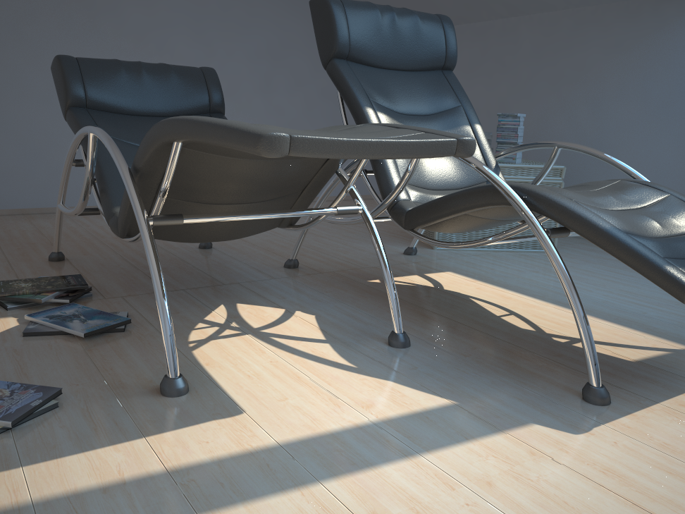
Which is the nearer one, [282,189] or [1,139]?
[282,189]

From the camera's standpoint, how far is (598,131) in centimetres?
407

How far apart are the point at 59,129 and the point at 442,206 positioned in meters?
3.24

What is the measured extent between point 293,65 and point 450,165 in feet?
9.48

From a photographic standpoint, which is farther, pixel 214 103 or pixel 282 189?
pixel 214 103

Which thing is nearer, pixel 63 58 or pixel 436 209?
pixel 436 209

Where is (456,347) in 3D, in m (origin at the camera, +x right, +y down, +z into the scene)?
(0.38, 0.30, 2.07)

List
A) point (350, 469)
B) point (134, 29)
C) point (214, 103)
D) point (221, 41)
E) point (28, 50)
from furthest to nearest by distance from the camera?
point (221, 41)
point (134, 29)
point (28, 50)
point (214, 103)
point (350, 469)

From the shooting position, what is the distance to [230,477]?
4.18 feet

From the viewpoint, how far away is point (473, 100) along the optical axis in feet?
16.3

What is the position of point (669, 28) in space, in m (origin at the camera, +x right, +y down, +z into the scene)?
(1.90, -1.33, 3.63)

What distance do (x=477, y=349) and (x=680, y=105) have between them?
248cm

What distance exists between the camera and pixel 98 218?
427 centimetres

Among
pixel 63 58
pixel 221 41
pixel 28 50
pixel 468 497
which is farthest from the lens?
pixel 221 41

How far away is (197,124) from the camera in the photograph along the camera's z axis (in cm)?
149

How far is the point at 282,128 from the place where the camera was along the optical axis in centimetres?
149

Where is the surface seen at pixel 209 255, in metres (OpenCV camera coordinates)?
(-0.70, -0.01, 3.29)

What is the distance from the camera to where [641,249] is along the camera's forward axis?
1646 mm

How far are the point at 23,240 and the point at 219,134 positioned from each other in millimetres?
2577

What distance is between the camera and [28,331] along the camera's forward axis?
6.63 feet

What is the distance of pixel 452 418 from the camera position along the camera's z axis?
1.57 meters

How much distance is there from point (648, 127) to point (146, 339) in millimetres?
3230

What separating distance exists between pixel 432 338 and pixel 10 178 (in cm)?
340
